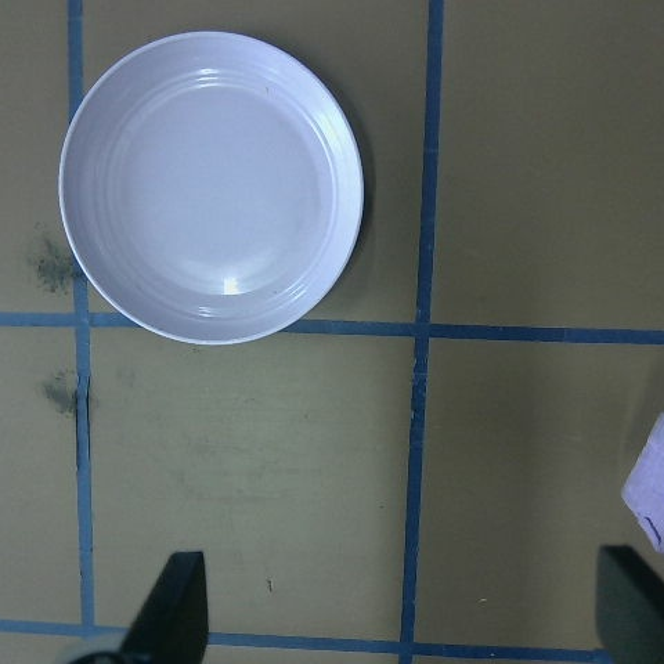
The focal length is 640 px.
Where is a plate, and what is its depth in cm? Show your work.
Location: (212, 187)
Opposite edges: (210, 32), (210, 345)
Span in pixels = 345 - 32 = 313 px
Real span ≈ 19.8 cm
Depth = focal length * real span / span in pixels = 640 * 19.8 / 313 = 40.5 cm
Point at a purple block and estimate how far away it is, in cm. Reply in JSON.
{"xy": [656, 477], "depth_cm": 37.9}
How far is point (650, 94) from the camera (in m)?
0.417
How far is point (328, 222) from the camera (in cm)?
42.8
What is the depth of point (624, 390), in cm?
44.2
